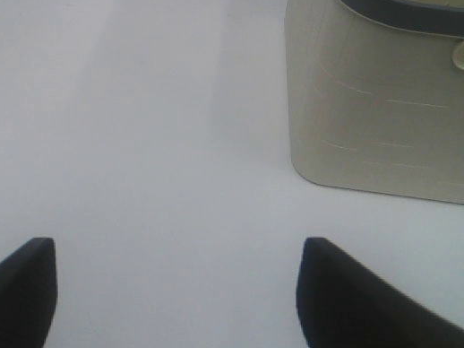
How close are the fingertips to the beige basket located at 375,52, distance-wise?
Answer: 26 cm.
